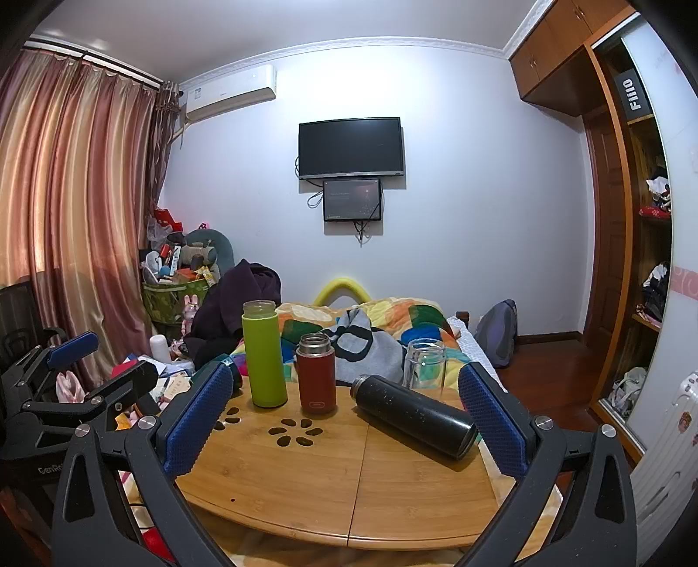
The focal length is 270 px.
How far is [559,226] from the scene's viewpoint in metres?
1.616

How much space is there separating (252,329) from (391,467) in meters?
0.285

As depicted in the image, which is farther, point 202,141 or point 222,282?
point 202,141

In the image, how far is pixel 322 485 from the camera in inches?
9.96

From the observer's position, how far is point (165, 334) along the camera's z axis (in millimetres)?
1775

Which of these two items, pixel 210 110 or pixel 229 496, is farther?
pixel 210 110

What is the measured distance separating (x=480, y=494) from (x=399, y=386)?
20.3cm

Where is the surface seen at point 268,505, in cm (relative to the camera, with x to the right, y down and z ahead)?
(-8.1, 23.5, 21.5)

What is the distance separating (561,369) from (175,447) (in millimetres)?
2166

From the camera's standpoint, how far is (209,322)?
109.5 centimetres

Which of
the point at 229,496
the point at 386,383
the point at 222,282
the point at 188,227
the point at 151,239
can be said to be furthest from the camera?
the point at 188,227

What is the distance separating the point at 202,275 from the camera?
1.761 meters

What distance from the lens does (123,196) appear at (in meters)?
1.466

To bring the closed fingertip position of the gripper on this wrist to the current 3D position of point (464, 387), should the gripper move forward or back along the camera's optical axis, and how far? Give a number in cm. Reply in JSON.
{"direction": "back", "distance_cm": 2.3}

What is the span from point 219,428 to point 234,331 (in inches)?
29.07

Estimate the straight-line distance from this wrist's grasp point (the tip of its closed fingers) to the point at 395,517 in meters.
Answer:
0.220

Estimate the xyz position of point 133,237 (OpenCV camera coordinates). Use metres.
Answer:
(-1.640, -0.405, 1.623)

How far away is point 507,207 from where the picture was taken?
166.7cm

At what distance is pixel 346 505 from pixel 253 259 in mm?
1991

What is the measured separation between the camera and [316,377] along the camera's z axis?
398 mm

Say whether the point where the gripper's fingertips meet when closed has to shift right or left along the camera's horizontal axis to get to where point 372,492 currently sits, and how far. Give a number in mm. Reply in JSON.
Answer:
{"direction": "right", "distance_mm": 33}

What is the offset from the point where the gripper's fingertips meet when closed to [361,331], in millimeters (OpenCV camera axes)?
(55, 86, 659)

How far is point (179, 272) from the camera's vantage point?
169.8 cm

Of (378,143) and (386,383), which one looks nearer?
(386,383)

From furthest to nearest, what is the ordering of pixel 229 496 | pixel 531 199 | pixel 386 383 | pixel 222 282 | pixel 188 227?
pixel 188 227 > pixel 531 199 > pixel 222 282 > pixel 386 383 > pixel 229 496

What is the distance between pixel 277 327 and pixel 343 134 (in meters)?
1.692

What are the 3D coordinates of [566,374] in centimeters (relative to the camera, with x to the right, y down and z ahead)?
(156.7, 59.4, 133.0)
